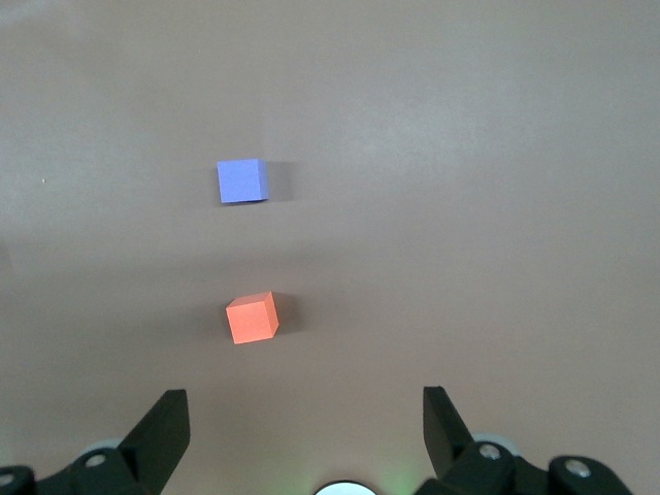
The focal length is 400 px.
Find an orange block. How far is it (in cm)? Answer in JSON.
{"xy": [251, 314], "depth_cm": 61.7}
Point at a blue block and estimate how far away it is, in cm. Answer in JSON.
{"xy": [243, 177], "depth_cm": 58.0}
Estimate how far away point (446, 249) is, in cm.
65.5
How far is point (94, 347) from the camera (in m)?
0.701
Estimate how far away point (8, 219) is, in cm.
66.8
